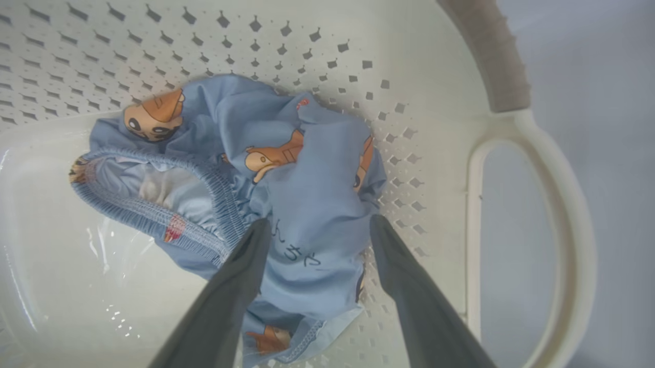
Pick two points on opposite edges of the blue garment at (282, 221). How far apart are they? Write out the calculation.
Physical size ≈ 16.5 cm
Endpoints: (161, 96), (357, 299)
Size in pixels = √((357 − 161)² + (299 − 96)²) = 282 px
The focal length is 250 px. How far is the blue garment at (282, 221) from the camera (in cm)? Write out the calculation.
Distance from the camera = focal length × physical size / size in pixels = 250 × 16.5 / 282 = 14.6 cm
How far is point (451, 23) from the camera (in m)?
0.08
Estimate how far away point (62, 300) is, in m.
0.17
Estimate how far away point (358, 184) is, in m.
0.13
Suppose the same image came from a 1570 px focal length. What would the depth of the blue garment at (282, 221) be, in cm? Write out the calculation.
Distance from the camera = focal length × physical size / size in pixels = 1570 × 16.5 / 282 = 91.9 cm
